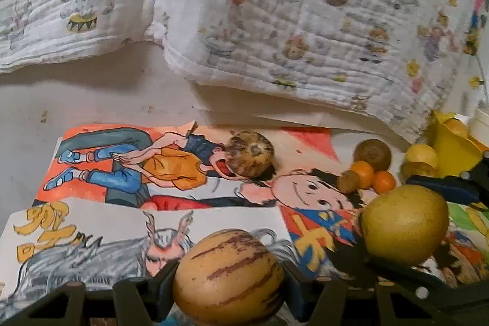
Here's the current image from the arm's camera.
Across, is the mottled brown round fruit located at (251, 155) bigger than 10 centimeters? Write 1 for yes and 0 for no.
0
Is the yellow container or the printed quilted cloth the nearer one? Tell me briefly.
The closer one is the printed quilted cloth.
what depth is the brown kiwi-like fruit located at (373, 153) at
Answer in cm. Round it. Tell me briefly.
Close to 34 centimeters.
